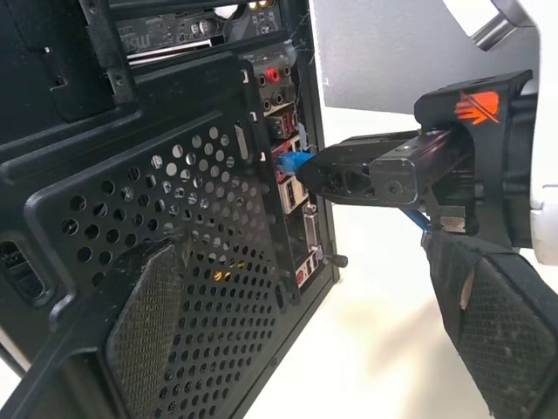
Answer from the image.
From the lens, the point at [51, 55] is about 97 mm away.
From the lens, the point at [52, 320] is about 107 mm away.
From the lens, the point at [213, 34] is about 192 mm away.
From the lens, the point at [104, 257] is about 119 mm away.
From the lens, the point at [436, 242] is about 94 mm away.
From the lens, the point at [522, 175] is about 103 mm away.
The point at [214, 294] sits 164 mm from the camera.
